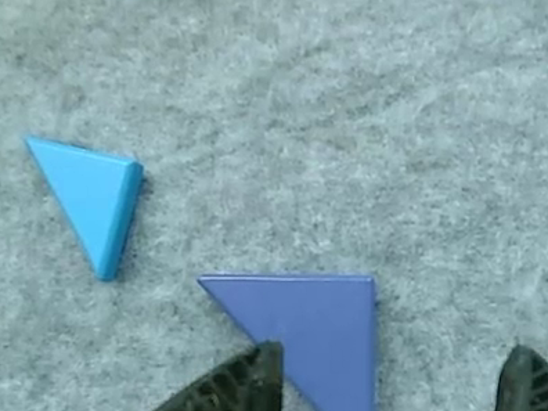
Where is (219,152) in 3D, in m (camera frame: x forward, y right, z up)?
(0.182, -0.016, 0.015)

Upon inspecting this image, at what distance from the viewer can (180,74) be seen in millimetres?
189

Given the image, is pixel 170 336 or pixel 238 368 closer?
pixel 238 368

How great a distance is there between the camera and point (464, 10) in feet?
0.582

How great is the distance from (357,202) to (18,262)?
0.326 ft

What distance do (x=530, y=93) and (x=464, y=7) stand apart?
0.031m

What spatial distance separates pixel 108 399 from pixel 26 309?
3.6 cm

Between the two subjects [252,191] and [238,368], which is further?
[252,191]

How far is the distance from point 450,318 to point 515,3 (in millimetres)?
90

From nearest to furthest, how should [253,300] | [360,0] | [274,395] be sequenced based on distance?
[274,395] < [253,300] < [360,0]

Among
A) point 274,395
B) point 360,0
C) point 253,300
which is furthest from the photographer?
point 360,0

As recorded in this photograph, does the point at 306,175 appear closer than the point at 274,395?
No

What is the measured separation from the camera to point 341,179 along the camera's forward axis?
0.571 ft

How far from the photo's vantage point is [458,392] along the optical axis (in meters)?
0.158

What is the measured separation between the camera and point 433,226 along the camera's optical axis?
167mm

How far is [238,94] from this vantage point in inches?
7.26

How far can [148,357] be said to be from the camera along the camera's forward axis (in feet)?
0.571

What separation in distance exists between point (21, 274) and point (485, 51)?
0.480ft

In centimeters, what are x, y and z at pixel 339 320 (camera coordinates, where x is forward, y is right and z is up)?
(15.7, 1.7, -2.9)

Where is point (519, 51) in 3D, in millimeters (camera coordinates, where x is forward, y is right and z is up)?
(172, 68, 43)

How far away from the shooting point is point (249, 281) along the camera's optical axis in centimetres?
16.3

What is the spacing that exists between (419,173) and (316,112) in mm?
34

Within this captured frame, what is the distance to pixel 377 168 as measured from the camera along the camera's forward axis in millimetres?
173
